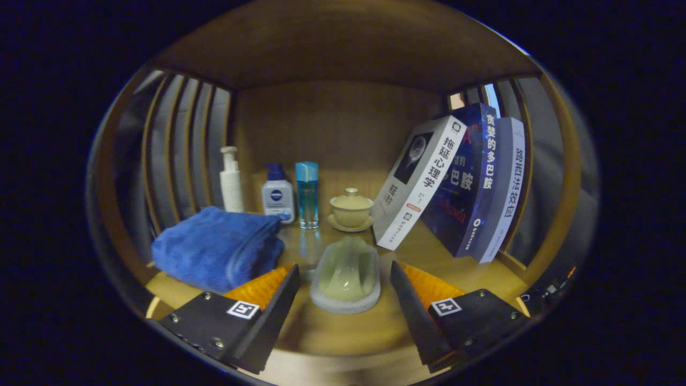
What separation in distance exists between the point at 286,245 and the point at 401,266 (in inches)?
7.76

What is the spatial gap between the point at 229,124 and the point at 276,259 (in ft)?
1.198

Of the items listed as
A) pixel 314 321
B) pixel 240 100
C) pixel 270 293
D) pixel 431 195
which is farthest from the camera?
pixel 240 100

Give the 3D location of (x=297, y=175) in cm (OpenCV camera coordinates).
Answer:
(-8.6, -4.9, 29.4)

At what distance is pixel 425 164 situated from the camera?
0.214 metres

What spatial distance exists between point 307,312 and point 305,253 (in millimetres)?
117

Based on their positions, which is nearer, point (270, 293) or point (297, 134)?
point (270, 293)

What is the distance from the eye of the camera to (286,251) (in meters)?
0.248

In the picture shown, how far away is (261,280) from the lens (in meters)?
0.107

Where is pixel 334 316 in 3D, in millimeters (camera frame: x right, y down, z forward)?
(-12, 132, 137)

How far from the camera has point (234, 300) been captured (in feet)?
0.218

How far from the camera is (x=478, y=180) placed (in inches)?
7.17

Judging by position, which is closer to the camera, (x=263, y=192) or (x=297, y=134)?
(x=263, y=192)

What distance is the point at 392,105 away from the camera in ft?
1.102

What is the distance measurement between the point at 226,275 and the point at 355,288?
0.409 ft

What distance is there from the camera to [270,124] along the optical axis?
1.095 feet

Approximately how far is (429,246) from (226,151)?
41.5cm

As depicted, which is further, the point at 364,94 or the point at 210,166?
the point at 364,94

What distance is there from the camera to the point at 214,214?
229 millimetres

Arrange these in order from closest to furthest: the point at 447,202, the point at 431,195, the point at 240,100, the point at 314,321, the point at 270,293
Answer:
1. the point at 270,293
2. the point at 314,321
3. the point at 431,195
4. the point at 447,202
5. the point at 240,100

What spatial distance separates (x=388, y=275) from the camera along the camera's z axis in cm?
20.3

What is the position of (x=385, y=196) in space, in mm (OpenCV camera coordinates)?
(73, -8, 323)

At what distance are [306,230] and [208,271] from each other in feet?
0.704
